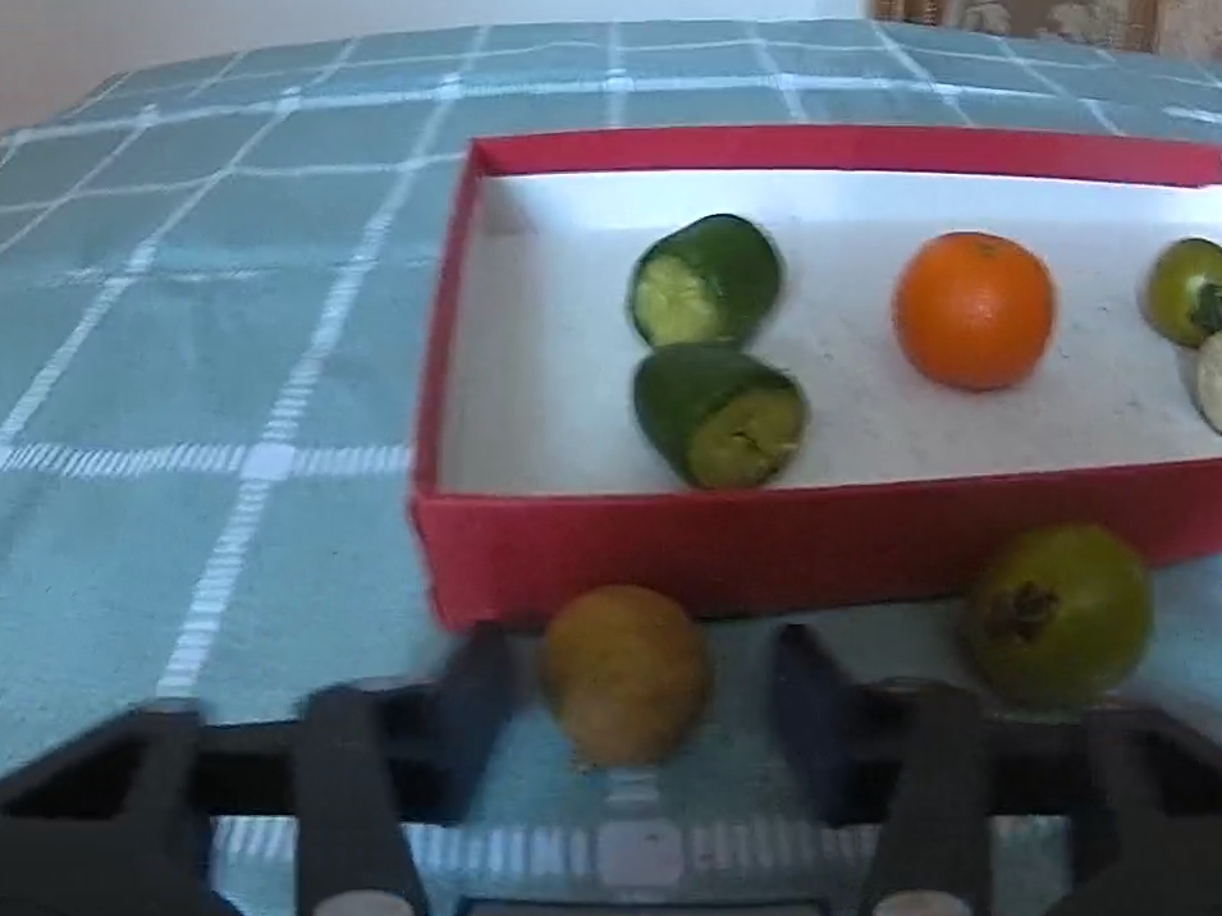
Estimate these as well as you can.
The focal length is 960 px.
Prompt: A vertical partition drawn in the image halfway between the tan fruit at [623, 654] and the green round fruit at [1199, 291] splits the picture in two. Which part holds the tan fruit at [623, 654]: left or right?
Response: Left

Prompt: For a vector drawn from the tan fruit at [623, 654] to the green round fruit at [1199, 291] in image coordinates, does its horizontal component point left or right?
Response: Right

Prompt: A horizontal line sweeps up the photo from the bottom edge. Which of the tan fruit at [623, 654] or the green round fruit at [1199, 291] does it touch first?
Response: The tan fruit

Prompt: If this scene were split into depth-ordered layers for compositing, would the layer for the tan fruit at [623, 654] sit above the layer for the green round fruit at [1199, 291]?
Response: Yes

